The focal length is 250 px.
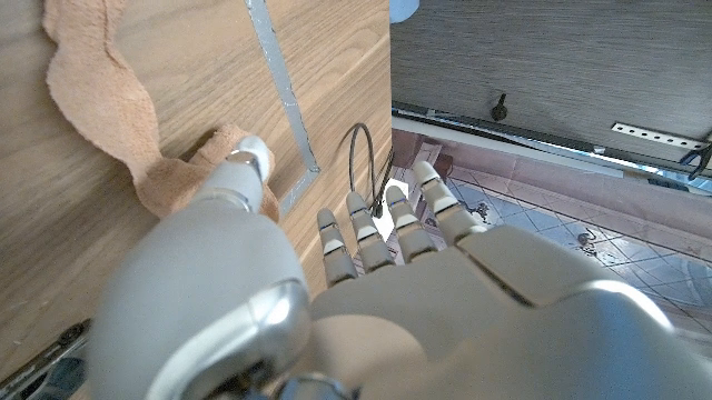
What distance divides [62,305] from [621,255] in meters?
0.748

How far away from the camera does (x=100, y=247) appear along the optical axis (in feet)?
0.519

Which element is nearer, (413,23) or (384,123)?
(384,123)

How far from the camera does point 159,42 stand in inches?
5.96

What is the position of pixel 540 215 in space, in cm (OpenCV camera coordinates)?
(40.0, 1.7, 52.4)

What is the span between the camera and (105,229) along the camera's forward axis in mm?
157

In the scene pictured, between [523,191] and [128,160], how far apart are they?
25.44 inches

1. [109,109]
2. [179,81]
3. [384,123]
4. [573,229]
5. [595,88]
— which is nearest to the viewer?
[109,109]

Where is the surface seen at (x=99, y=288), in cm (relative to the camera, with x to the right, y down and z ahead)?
(-16.7, 5.0, 16.5)

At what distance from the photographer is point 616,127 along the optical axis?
49.74 inches

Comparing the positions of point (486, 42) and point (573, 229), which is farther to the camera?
point (486, 42)

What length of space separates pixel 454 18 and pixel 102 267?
5.379ft

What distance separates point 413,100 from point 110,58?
1845mm

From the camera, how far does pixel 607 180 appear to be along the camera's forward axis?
0.507 m

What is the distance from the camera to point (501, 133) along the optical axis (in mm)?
1565

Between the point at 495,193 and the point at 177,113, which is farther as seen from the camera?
the point at 495,193

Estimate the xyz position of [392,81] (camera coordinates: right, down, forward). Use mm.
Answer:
(292, -812, 1754)

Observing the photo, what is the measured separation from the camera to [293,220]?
0.319 m

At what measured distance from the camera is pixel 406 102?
1814 mm

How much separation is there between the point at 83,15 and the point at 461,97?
5.789ft

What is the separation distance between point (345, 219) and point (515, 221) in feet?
1.231

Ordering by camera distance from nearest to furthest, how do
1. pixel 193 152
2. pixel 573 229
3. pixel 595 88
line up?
pixel 193 152 < pixel 573 229 < pixel 595 88

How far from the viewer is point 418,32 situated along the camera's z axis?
56.61 inches
